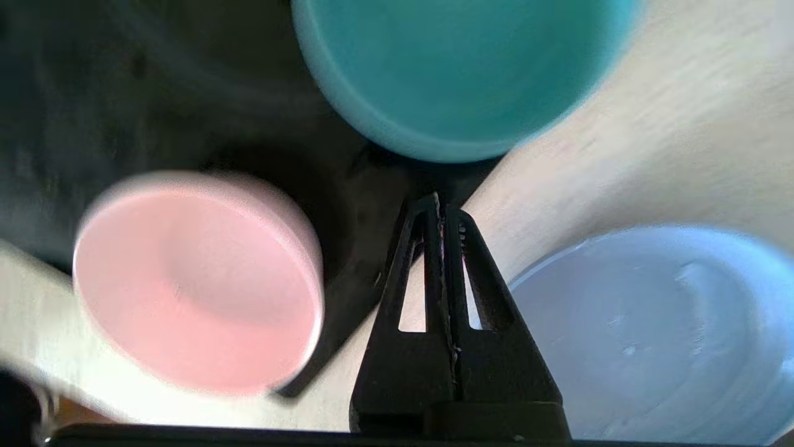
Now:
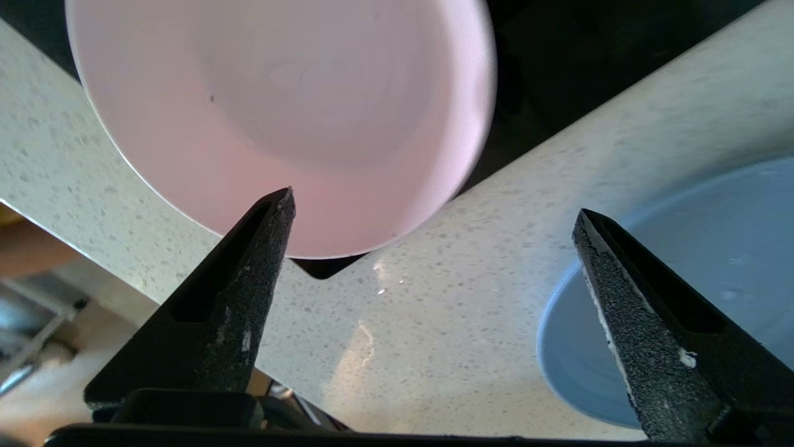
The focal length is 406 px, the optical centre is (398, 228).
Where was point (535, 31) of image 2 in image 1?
[380, 196]
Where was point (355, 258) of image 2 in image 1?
[318, 377]
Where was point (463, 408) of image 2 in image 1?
out of view
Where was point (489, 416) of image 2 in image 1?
out of view
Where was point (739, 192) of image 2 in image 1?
[593, 264]
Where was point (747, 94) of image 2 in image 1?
[559, 195]
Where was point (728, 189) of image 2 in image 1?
[580, 265]
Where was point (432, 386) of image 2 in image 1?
out of view
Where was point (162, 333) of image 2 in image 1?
on the gripper
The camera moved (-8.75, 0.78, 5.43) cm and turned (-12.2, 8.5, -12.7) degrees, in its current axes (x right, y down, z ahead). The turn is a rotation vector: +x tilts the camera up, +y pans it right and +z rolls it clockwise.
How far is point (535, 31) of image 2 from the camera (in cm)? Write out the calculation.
In image 1: (380, 196)
Lens distortion: small
Corrected for the turn = (380, 196) rotated by (12.2, -8.5, 12.7) degrees = (335, 95)
Parallax in x = 335 − 535 = -200 px
Pixels from centre = 335 − 398 = -63 px
Depth = (focal length × move right − pixels from centre × move ahead) / parallax = (406 × (-8.75) − (-63) × 5.43) / (-200) = (-3552.5 − (-342.09)) / (-200) = -3210.41 / (-200) = 16.1 cm
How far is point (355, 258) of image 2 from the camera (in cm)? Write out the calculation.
In image 1: (318, 377)
Lens distortion: small
Corrected for the turn = (318, 377) rotated by (12.2, -8.5, 12.7) degrees = (237, 262)
Parallax in x = 237 − 355 = -118 px
Pixels from centre = 237 − 398 = -161 px
Depth = (focal length × move right − pixels from centre × move ahead) / parallax = (406 × (-8.75) − (-161) × 5.43) / (-118) = (-3552.5 − (-874.23)) / (-118) = -2678.27 / (-118) = 22.7 cm
